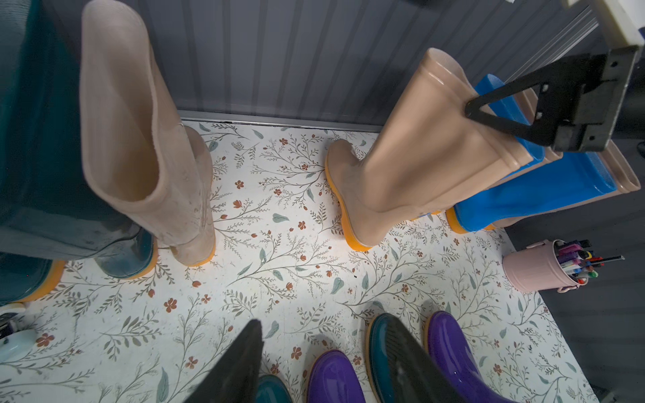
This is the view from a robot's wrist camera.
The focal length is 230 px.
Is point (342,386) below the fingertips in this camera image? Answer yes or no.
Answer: yes
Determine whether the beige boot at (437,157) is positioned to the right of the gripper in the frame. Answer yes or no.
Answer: yes
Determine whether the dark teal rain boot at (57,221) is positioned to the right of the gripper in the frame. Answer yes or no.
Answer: no
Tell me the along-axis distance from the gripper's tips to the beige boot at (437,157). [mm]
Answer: 222 mm
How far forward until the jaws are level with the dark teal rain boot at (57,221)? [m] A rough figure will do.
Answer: 0.06 m
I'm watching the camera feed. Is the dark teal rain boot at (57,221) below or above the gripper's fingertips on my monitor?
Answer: above
